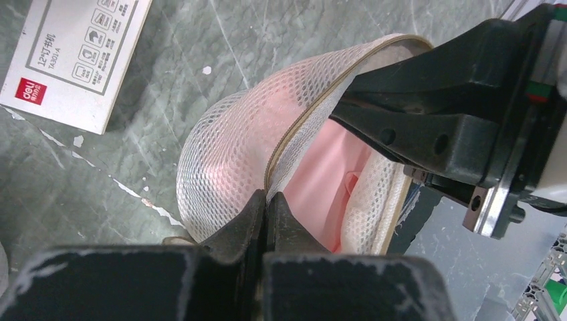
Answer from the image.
how far is the pink bra away from the gripper tips
I need it in inches.
=> 3.8 inches
how far forward must the claw go to be level with the white printed box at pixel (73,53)
I need it in inches.
=> 3.2 inches
is the white printed box left of the jaws
Reply YES or NO.
=> YES
